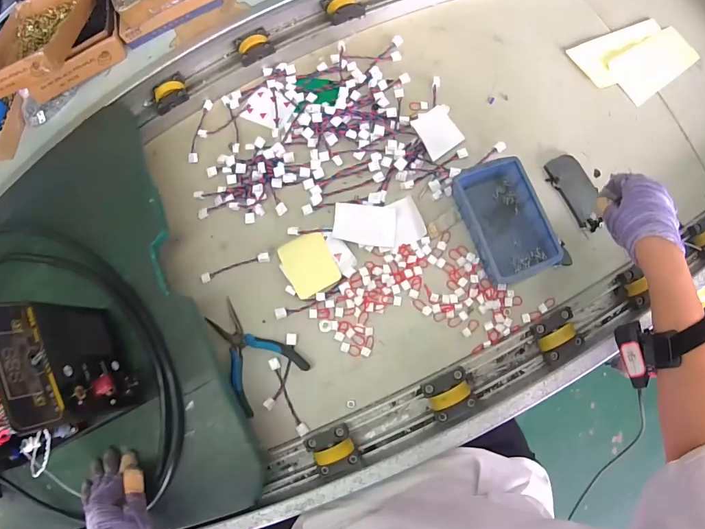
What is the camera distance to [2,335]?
28.5 centimetres

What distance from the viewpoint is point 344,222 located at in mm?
544

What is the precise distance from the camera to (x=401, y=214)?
53.4cm

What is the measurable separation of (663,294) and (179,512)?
59.5 cm

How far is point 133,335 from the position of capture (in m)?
0.460

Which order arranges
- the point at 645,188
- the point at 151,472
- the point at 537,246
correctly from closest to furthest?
the point at 645,188 < the point at 151,472 < the point at 537,246

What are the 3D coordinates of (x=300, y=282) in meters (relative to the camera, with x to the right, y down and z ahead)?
(-0.066, 0.022, 0.536)

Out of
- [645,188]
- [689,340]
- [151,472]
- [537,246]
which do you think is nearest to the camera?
[689,340]

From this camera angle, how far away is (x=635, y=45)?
56.3 cm

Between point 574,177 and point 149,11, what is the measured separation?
0.676m

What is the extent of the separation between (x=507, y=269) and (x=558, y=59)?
0.368 metres

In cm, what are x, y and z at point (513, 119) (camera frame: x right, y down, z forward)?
(23.0, -21.3, 55.3)

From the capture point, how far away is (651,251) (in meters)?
0.330

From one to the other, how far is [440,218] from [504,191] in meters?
0.094

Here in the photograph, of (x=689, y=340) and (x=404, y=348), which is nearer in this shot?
(x=689, y=340)

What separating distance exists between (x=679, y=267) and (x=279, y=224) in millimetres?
476

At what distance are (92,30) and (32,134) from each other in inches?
8.31

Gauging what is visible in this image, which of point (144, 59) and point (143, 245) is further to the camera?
point (144, 59)

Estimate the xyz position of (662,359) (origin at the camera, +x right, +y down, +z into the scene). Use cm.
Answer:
(29.8, 8.7, 31.8)

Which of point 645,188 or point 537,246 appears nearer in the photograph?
point 645,188

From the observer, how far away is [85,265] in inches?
18.99

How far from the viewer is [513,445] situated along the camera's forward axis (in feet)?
1.632

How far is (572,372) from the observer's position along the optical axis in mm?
408
